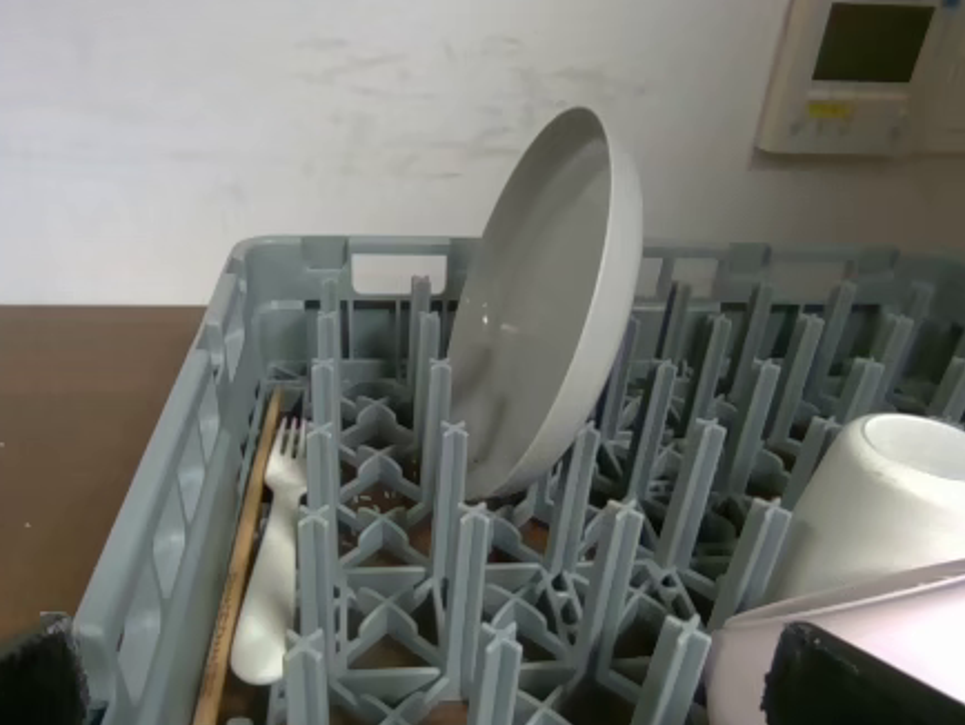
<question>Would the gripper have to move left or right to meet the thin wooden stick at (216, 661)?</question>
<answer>left</answer>
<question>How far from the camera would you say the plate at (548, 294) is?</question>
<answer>362mm</answer>
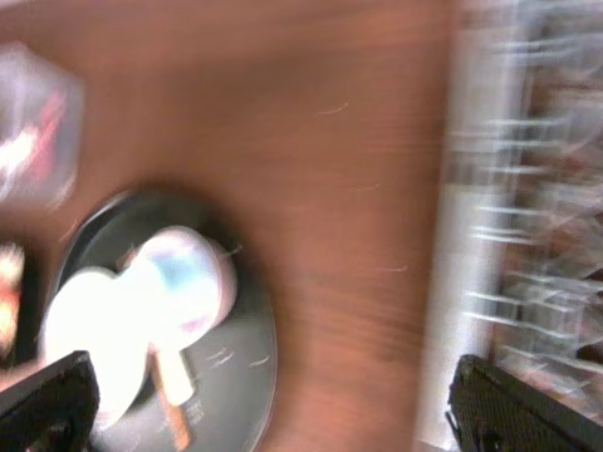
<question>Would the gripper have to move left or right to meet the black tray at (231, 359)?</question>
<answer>left</answer>
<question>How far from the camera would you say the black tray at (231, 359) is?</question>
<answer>434mm</answer>
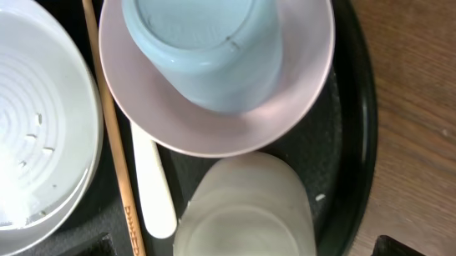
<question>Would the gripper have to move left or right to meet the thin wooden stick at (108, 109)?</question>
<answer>left</answer>
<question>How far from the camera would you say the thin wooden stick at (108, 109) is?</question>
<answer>183mm</answer>
